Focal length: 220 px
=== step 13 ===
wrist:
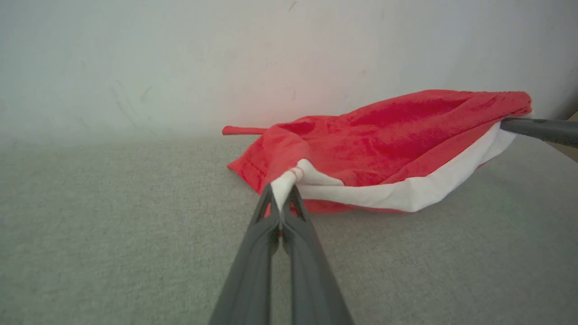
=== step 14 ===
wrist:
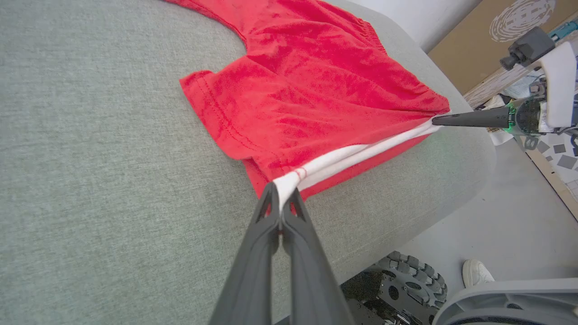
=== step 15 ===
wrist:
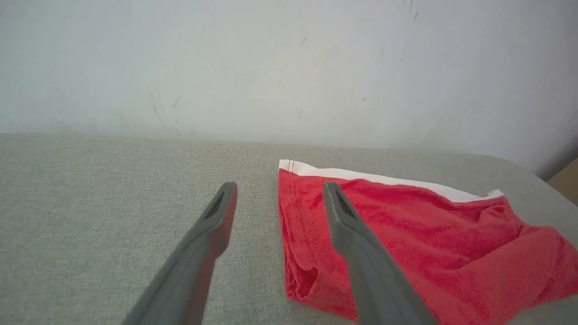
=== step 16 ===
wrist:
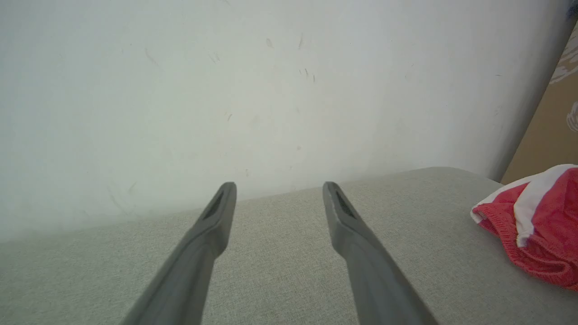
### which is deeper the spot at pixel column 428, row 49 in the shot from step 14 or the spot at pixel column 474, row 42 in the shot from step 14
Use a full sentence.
Of the pair the spot at pixel column 428, row 49 in the shot from step 14 and the spot at pixel column 474, row 42 in the shot from step 14, the one farther out is the spot at pixel column 428, row 49 in the shot from step 14.

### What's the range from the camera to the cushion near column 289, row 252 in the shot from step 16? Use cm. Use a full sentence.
The range from the camera to the cushion near column 289, row 252 in the shot from step 16 is 26.7 cm.

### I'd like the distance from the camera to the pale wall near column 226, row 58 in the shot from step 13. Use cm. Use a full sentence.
The photo places the pale wall near column 226, row 58 in the shot from step 13 at a depth of 31.8 cm.

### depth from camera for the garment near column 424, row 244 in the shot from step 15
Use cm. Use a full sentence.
The garment near column 424, row 244 in the shot from step 15 lies at roughly 20.1 cm from the camera.

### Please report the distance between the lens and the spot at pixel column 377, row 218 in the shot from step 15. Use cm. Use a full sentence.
From the lens, the spot at pixel column 377, row 218 in the shot from step 15 is about 22.1 cm away.

